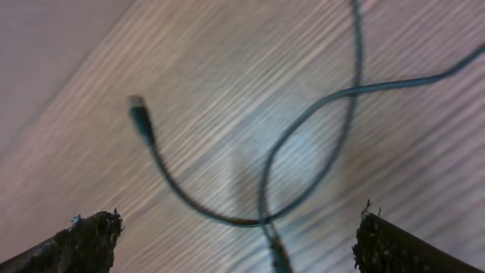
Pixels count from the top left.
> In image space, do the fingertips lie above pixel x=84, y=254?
Yes.
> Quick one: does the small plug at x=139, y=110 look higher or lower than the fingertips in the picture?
Higher.
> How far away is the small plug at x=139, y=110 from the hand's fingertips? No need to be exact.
176 millimetres.
